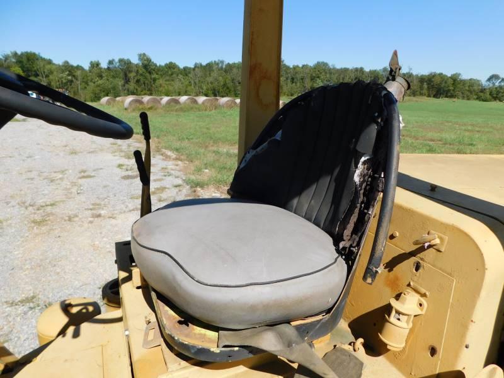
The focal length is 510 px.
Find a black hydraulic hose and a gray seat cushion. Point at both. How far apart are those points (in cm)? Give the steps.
Black hydraulic hose: at (387, 189), depth ≈ 102.4 cm
Gray seat cushion: at (239, 261), depth ≈ 100.2 cm
Offset in the image plane ≈ 32.7 cm
Depth offset = 102.4 − 100.2 = 2.2 cm
Total distance = √(offset in the image plane² + depth offset²) = √(32.7² + 2.2²) = 32.8 cm
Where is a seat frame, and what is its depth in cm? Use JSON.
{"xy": [312, 322], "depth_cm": 106.4}
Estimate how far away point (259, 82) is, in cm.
180.3
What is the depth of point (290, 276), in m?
0.994
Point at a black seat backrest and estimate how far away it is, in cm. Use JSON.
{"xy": [320, 158], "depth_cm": 131.5}
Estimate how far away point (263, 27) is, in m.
1.722
